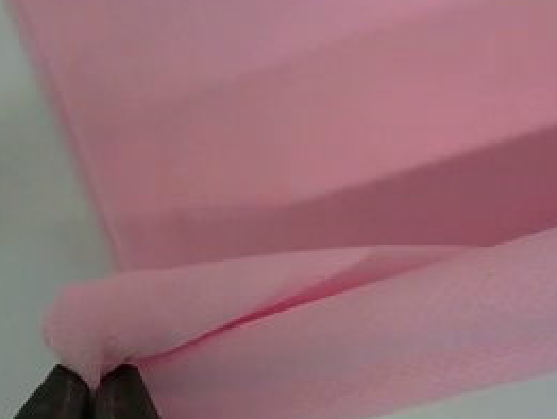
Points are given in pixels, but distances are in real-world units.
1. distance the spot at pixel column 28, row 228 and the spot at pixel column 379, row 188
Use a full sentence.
The estimated distance from the spot at pixel column 379, row 188 to the spot at pixel column 28, row 228 is 9.0cm.
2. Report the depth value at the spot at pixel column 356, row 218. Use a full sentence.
The camera's distance to the spot at pixel column 356, row 218 comes out to 20.4cm.
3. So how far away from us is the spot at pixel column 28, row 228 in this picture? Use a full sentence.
The spot at pixel column 28, row 228 is at a depth of 21.5cm.
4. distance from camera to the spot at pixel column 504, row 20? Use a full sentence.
Along the camera's viewing axis, the spot at pixel column 504, row 20 is 18.6cm out.
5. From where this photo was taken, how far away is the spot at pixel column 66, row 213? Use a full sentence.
The range from the camera to the spot at pixel column 66, row 213 is 21.2cm.
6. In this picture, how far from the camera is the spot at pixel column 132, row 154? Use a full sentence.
The spot at pixel column 132, row 154 has a depth from the camera of 20.5cm.
